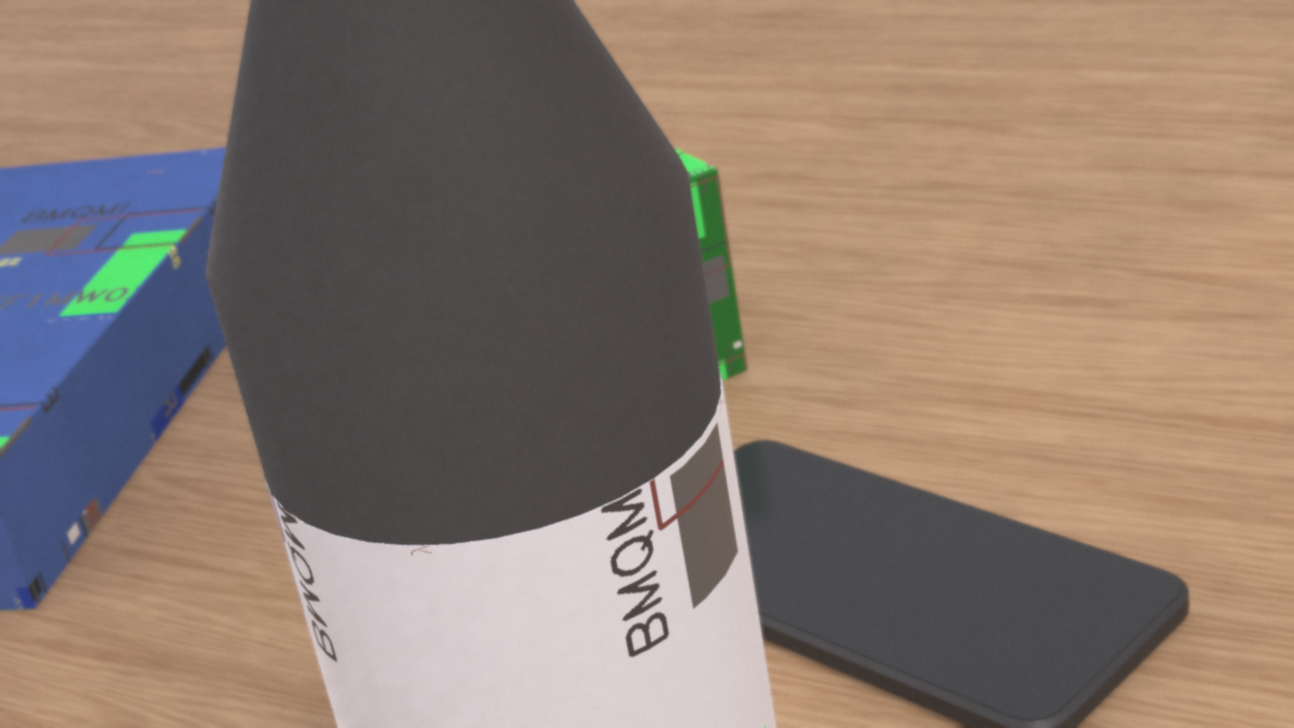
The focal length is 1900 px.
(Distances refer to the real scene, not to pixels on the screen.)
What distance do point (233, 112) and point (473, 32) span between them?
4.2cm

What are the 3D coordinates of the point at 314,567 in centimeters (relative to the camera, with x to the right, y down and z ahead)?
(-5.2, 3.2, 29.5)

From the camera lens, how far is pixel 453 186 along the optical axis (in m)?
0.26

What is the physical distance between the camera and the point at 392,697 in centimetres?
29.9

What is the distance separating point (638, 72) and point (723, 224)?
32.0 centimetres

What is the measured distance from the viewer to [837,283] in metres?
0.67

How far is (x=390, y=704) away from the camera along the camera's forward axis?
300 millimetres

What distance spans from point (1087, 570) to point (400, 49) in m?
0.29

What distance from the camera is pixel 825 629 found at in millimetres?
483

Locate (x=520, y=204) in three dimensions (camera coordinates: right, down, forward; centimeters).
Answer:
(-1.7, -2.2, 26.3)

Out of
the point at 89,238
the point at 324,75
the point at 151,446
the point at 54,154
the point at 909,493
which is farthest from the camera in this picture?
the point at 54,154

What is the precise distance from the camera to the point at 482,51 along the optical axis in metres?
0.26

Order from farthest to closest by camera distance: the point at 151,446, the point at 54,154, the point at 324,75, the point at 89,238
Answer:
1. the point at 54,154
2. the point at 89,238
3. the point at 151,446
4. the point at 324,75

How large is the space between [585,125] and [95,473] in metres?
0.38

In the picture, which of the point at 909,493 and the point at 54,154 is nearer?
the point at 909,493

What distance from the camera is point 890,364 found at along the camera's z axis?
616mm

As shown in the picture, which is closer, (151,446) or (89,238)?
(151,446)

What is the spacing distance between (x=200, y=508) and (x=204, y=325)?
10.6cm

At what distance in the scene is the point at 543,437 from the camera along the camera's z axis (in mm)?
273

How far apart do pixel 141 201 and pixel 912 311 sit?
0.29m

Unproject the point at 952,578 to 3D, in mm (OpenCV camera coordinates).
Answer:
(79, 56, 493)

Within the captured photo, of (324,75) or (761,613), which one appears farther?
(761,613)

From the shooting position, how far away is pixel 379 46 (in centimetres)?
25.9
